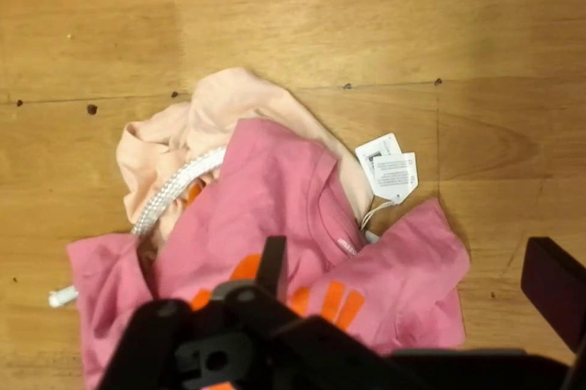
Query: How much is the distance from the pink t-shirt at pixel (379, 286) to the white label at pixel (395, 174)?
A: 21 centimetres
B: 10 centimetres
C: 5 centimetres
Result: B
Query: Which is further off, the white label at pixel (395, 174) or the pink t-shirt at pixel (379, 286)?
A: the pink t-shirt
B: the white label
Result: B
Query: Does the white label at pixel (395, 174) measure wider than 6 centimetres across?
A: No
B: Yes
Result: A
